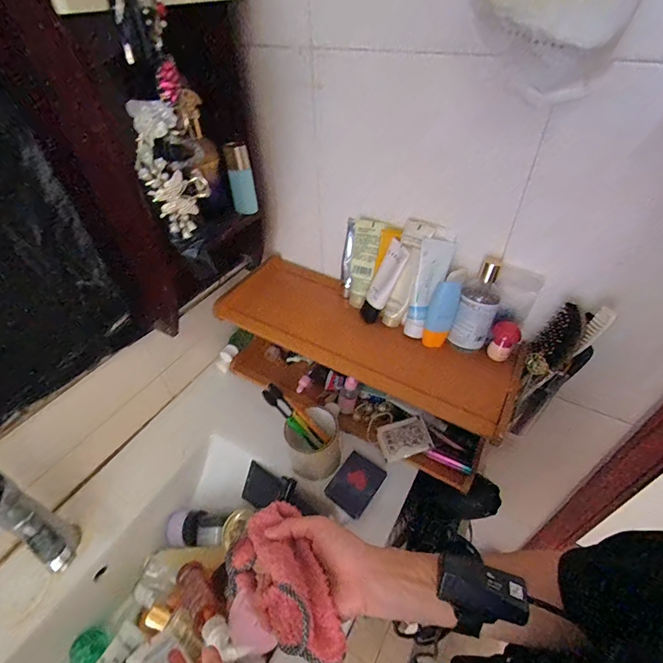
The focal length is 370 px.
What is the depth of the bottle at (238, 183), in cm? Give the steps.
Opposite edges: (233, 142), (248, 215)
True size ≈ 11.6 cm
Apparent size = √((248 - 233)² + (215 - 142)²) = 75 px
Depth = focal length × true size / apparent size = 370 × 11.6 / 75 = 57.2 cm
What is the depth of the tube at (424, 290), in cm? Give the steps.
Opposite edges: (439, 238), (417, 339)
True size ≈ 15.6 cm
Apparent size = √((439 - 417)² + (339 - 238)²) = 103 px
Depth = focal length × true size / apparent size = 370 × 15.6 / 103 = 56.0 cm
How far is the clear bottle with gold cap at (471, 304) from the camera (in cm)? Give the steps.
Opposite edges: (492, 256), (465, 350)
True size ≈ 14.4 cm
Apparent size = √((492 - 465)² + (350 - 256)²) = 98 px
Depth = focal length × true size / apparent size = 370 × 14.4 / 98 = 54.4 cm
